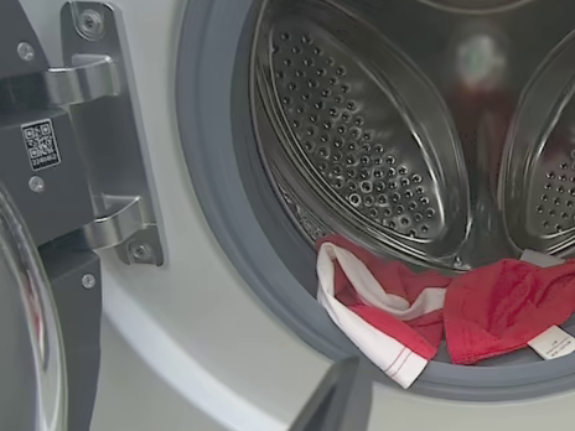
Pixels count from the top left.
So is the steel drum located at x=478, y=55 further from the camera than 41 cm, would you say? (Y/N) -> Y
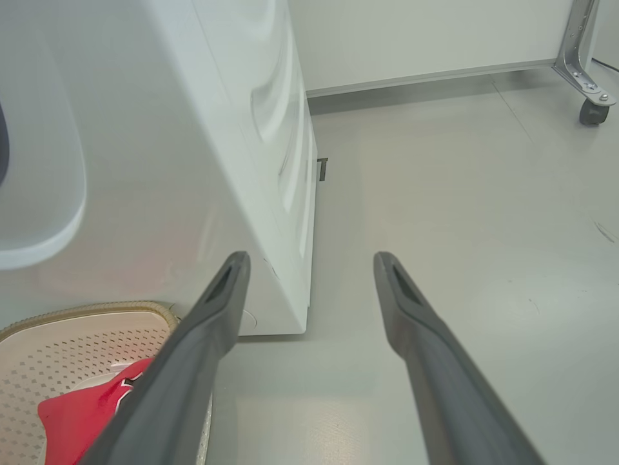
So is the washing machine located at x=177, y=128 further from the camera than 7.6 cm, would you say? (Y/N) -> Y
